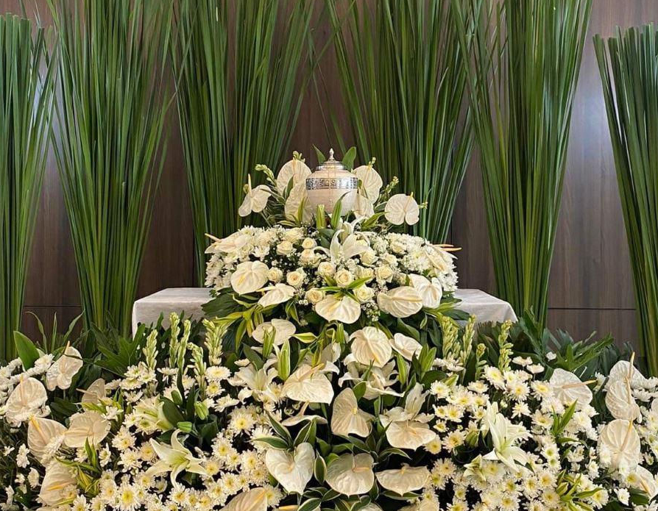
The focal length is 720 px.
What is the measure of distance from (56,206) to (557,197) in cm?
213

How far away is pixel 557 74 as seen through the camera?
266 cm

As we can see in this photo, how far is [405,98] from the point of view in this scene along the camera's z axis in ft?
8.98

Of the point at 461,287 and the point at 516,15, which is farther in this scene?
the point at 461,287

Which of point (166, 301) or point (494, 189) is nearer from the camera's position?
point (166, 301)

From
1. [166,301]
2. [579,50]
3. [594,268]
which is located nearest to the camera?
[166,301]

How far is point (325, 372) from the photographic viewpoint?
1.74m

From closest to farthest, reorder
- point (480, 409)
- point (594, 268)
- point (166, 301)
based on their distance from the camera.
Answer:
point (480, 409), point (166, 301), point (594, 268)

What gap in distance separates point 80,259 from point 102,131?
1.59ft

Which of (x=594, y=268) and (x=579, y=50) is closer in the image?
(x=579, y=50)

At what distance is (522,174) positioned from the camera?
2725 millimetres

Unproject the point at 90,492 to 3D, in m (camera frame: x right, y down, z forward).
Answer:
(-0.53, 0.53, 1.61)

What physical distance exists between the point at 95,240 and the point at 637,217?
6.65 ft

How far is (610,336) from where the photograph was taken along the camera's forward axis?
197 cm

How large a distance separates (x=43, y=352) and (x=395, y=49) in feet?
5.49

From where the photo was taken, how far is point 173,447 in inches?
63.1

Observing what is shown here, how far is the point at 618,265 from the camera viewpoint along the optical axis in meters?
3.20

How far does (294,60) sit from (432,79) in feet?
1.76

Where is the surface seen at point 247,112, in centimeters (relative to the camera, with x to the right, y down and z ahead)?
(-31, -54, 273)

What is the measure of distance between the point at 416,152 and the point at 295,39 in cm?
64

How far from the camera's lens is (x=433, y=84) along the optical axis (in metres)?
2.71

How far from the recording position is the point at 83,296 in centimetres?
272

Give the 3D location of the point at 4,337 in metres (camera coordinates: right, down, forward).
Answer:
(-1.21, 0.30, 2.68)
